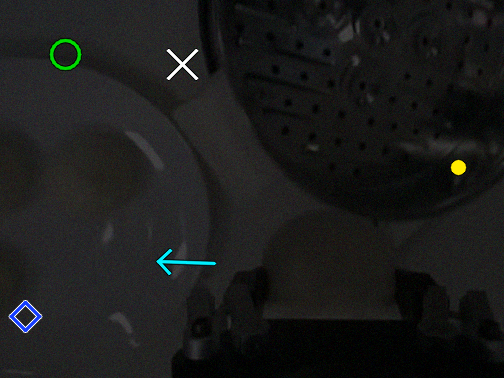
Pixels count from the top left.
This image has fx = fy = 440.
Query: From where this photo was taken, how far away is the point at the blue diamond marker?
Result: ~0.480 metres
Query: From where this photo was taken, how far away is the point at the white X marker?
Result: ~0.465 metres
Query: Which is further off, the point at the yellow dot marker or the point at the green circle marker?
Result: the point at the green circle marker
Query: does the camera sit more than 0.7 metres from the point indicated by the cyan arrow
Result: no
